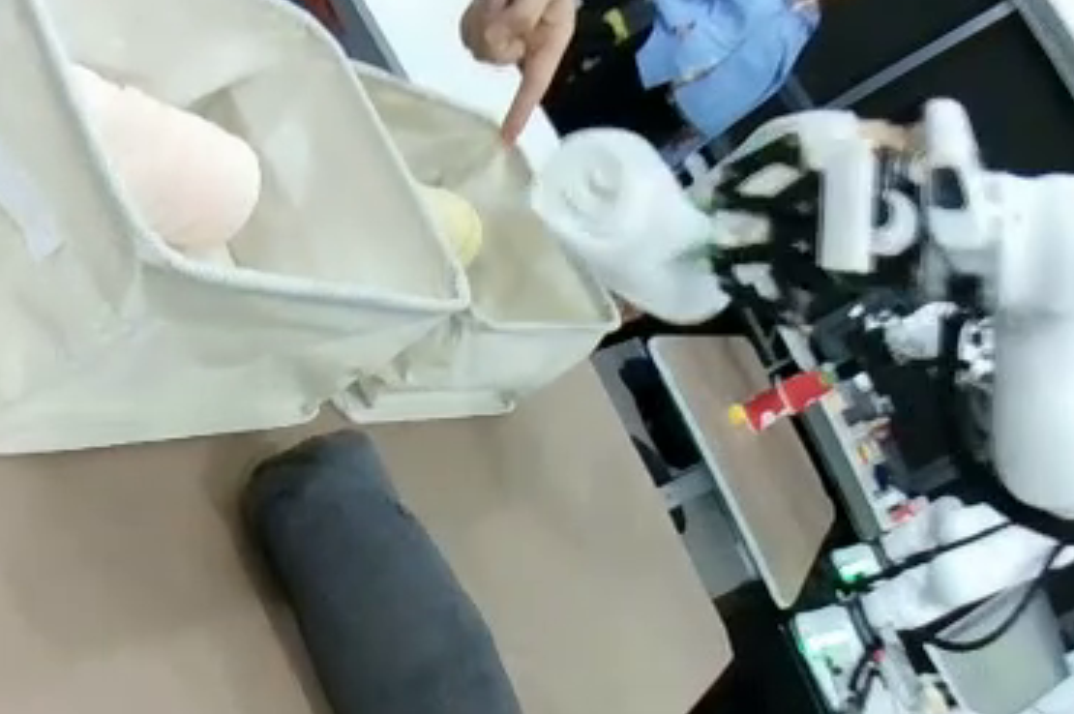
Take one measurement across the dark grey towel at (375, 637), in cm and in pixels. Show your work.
Actual size ≈ 8.5 cm
Edges: (315, 665), (468, 595)
Apparent size = sqrt((468 - 315)^2 + (665 - 595)^2) = 168 px
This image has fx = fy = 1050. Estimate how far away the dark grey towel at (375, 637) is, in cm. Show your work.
Depth = focal length * actual size / apparent size = 1050 * 8.5 / 168 = 53.1 cm
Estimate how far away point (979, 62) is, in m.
3.487
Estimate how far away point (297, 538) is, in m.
0.518
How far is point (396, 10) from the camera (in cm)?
126.3
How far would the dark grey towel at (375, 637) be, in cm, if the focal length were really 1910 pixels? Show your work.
Depth = focal length * actual size / apparent size = 1910 * 8.5 / 168 = 96.6 cm
